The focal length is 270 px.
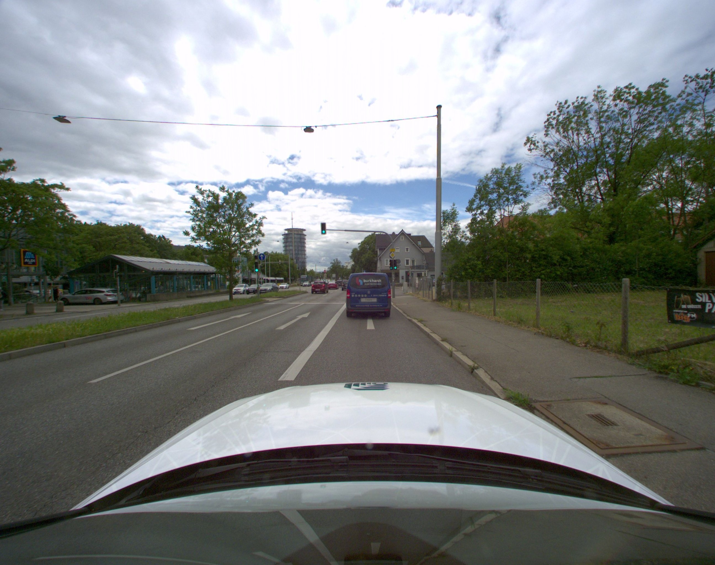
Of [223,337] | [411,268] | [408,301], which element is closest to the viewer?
[223,337]

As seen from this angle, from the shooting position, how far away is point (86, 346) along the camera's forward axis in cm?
658

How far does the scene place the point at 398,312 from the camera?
42.2ft

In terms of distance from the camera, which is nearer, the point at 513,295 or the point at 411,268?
the point at 513,295

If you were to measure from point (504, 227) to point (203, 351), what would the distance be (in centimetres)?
1556

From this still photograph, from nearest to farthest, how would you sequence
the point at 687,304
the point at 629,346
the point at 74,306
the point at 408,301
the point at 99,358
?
the point at 687,304
the point at 629,346
the point at 99,358
the point at 408,301
the point at 74,306

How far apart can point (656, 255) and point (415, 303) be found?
14.3 meters

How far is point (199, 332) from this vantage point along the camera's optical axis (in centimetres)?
823

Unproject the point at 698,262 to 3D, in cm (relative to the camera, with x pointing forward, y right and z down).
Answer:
(1564, 1964, -105)

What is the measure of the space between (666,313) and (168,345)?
9.58m

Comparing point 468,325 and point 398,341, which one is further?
point 468,325

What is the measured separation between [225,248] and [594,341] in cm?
1584

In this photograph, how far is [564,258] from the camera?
15.2 metres

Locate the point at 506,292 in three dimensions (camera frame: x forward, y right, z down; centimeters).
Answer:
(1538, 826, 68)

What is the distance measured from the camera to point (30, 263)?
2966 cm

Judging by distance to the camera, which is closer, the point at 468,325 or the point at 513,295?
the point at 468,325

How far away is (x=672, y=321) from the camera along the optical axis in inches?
147

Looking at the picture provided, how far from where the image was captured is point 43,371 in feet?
15.4

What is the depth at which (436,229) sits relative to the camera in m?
16.0

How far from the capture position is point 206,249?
15.0m

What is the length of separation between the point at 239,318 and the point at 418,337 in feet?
26.2

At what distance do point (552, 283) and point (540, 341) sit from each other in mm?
11768

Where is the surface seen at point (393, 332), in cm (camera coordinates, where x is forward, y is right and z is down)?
(799, 93, 151)
